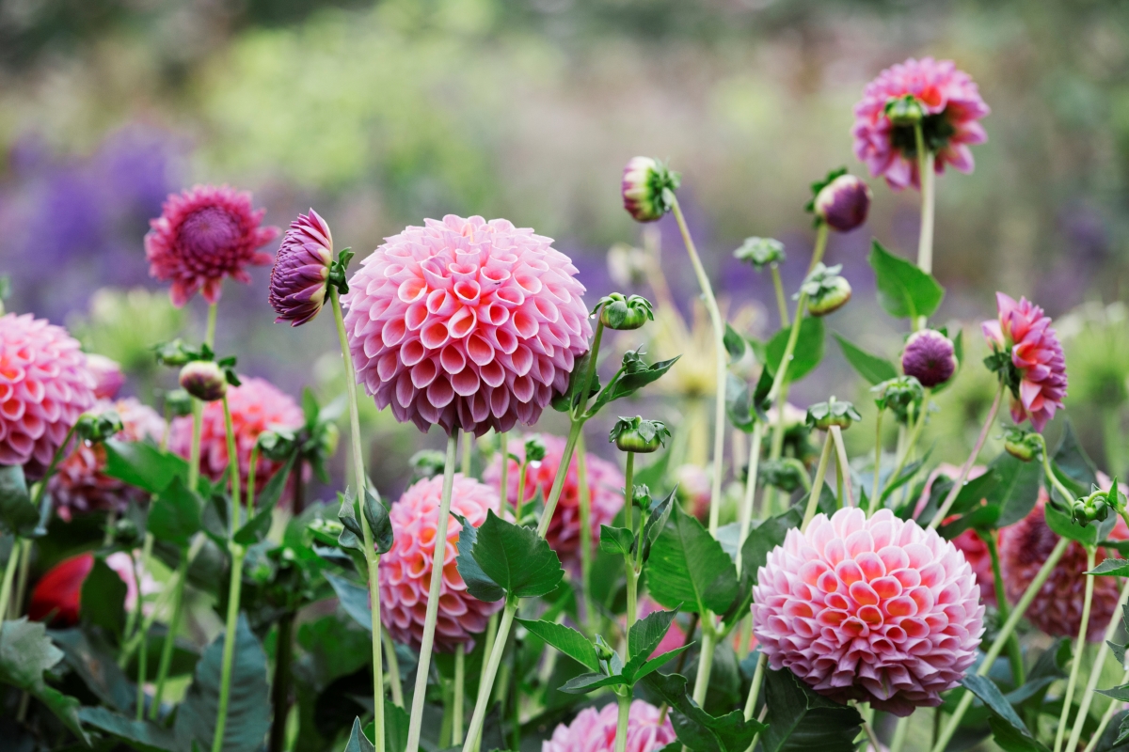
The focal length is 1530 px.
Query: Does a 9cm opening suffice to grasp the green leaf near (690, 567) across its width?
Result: Yes.
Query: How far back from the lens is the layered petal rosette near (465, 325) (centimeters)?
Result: 59.5cm.
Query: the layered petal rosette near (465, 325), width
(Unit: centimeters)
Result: 9.4cm.
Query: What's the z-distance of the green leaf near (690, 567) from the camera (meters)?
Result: 0.670m.
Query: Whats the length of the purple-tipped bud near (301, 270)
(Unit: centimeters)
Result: 4.4cm.
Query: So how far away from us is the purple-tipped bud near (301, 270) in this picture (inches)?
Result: 22.8in.
